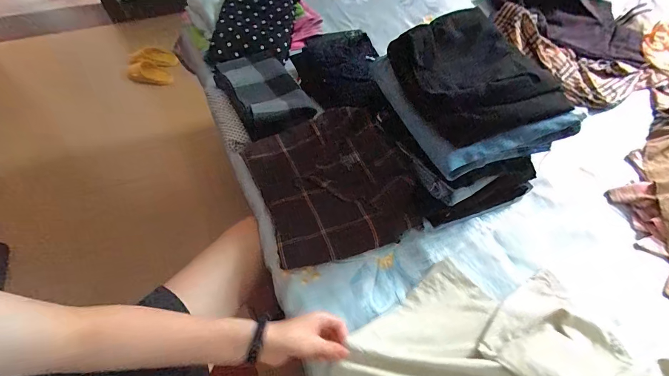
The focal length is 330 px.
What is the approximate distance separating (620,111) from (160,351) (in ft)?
3.387

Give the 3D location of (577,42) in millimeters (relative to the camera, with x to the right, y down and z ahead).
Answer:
(674, -403, 921)

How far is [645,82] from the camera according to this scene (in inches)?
32.96

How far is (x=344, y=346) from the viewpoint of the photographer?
44.2 centimetres

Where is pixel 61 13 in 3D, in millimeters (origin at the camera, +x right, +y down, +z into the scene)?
(-1397, -895, 1702)

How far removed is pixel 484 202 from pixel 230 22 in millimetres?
703

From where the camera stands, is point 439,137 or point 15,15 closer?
point 439,137

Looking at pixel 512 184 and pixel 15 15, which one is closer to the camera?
pixel 512 184

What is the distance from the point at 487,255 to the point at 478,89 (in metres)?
0.281

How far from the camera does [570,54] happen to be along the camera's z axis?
0.867 meters

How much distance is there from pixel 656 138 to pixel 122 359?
1058 millimetres

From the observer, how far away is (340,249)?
0.573m

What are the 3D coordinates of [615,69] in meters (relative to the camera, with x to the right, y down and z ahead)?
(0.720, -0.305, 0.852)

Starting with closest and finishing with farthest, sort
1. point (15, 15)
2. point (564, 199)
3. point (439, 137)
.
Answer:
point (439, 137), point (564, 199), point (15, 15)

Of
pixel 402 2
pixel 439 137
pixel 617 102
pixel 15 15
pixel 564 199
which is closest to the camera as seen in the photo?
pixel 439 137

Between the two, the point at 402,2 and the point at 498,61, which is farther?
the point at 402,2

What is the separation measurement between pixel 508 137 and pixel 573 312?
0.904 ft

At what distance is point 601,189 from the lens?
0.668 m

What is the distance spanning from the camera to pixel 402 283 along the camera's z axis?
537 mm

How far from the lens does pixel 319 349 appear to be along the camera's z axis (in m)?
0.416

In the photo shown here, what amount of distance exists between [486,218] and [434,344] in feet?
0.853

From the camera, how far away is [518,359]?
1.412 ft

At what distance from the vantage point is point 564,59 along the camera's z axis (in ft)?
2.740
